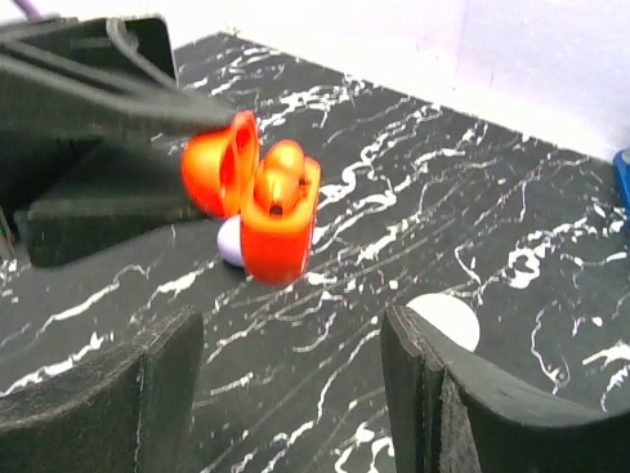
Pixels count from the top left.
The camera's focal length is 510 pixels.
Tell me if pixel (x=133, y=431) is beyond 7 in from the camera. no
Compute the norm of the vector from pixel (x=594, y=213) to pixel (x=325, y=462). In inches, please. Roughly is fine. 12 in
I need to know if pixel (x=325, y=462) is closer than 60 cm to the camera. yes
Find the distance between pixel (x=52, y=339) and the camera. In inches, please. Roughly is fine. 13 in
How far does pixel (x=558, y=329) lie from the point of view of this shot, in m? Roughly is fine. 0.33 m
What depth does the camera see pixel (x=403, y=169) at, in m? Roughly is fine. 0.47 m
